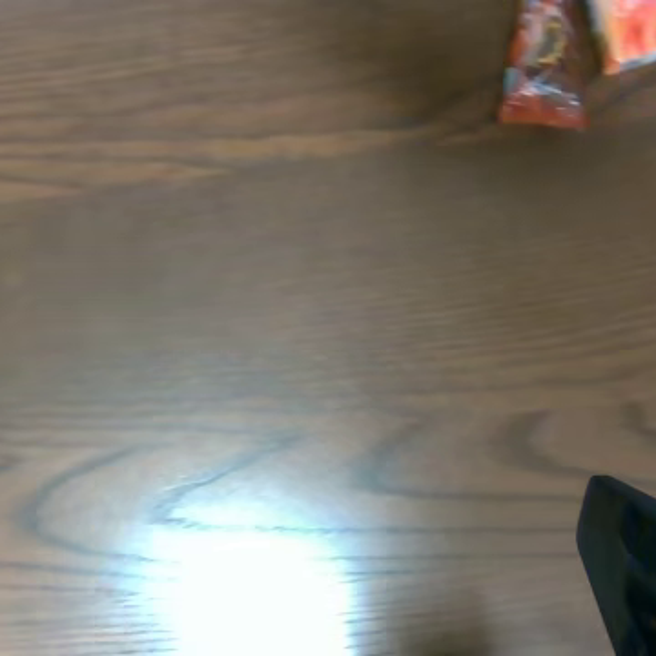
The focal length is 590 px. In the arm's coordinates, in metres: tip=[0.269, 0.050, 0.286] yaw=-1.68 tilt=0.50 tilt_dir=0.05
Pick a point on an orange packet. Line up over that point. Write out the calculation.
Orange packet: at (647, 30)
Spot straight below the gripper: (306, 409)
Gap right in the picture ~ 0.205 m
Gap up in the picture ~ 0.231 m
Picture right, in the arm's axes = (cos(yaw), sin(yaw)) = (cos(-1.68), sin(-1.68)) = (-0.109, -0.994)
Picture up, in the arm's axes = (-sin(yaw), cos(yaw)) = (0.994, -0.109)
Move = gap right * picture right + gap up * picture up = 0.205 * (-0.109, -0.994) + 0.231 * (0.994, -0.109) = (0.207, -0.229) m
Goal = tip + move = (0.269, 0.050) + (0.207, -0.229) = (0.476, -0.179) m
Distance to move = sqrt(0.207**2 + (-0.229)**2) = 0.309 m
Lined up to begin with (within 0.02 m)? 0.309 >= 0.02, so no
